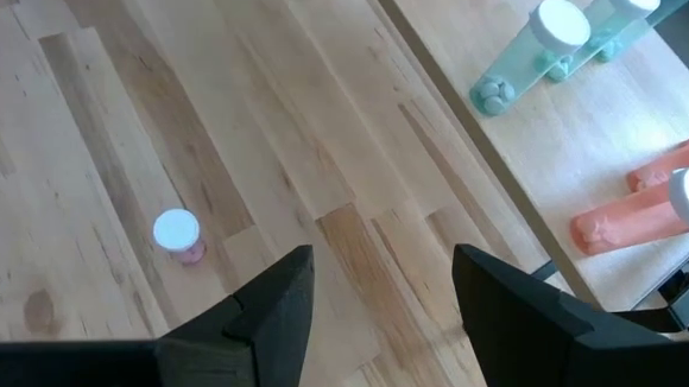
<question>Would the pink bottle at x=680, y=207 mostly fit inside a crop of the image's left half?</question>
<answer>no</answer>
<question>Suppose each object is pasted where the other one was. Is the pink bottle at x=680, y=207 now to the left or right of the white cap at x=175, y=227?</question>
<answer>left</answer>
